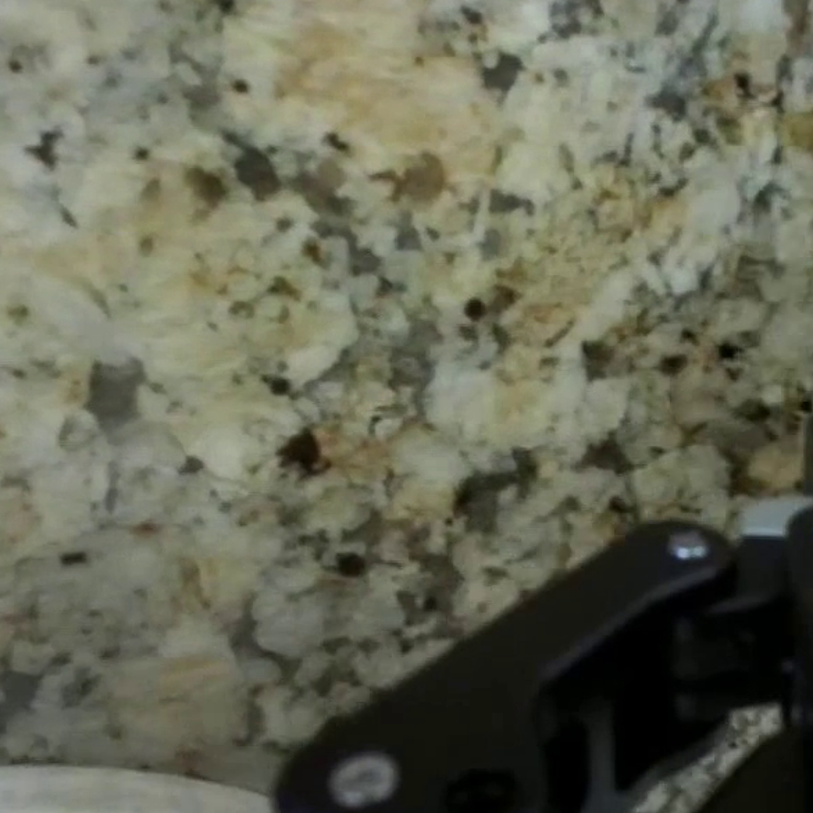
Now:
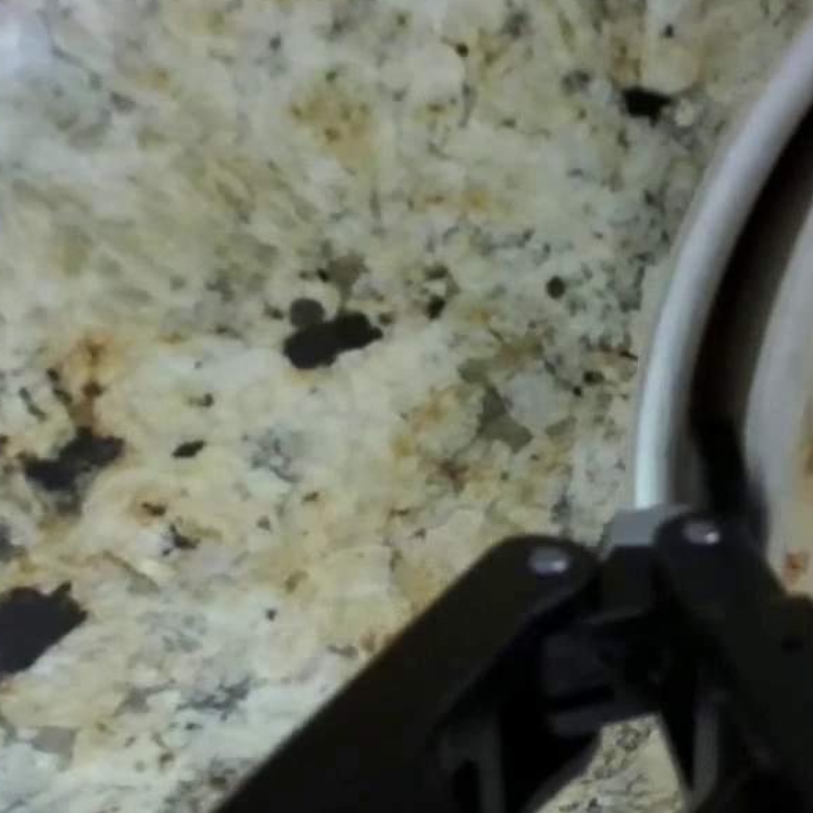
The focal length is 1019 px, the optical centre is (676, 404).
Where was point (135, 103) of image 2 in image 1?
out of view
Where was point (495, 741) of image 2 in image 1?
on the gripper
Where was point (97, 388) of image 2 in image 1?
out of view
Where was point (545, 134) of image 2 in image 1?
out of view
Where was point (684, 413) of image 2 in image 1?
moved
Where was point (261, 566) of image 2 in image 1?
out of view
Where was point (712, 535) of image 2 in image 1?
on the gripper
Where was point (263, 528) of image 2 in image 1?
out of view
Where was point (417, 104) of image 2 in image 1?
out of view
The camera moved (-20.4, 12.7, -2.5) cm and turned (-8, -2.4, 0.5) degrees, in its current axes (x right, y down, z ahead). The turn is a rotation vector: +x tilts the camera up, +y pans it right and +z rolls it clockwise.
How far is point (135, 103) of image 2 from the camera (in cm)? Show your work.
Same point in image 1: out of view, so can't triangulate
Estimated depth ≈ 16.5 cm
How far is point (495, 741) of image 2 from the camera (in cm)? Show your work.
Same point in image 1: it moves with the camera, so can't triangulate
Estimated depth ≈ 10.0 cm
